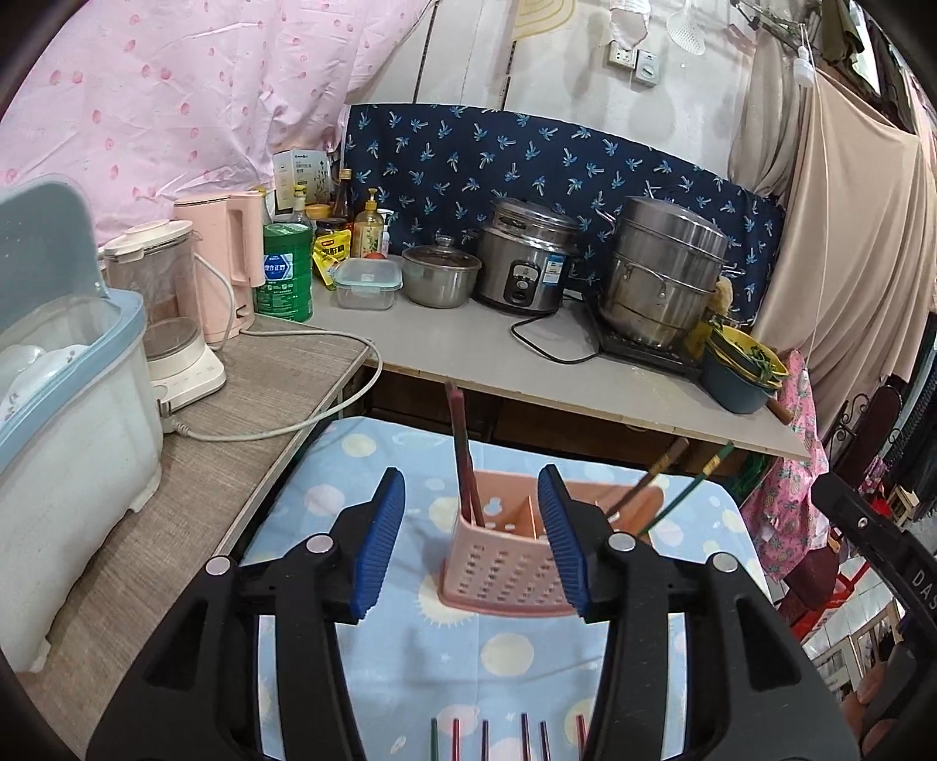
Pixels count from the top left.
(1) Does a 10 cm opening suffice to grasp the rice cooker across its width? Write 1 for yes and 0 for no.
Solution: 0
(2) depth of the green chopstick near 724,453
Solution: Roughly 26.3 cm
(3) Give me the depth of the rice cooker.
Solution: Roughly 76.7 cm
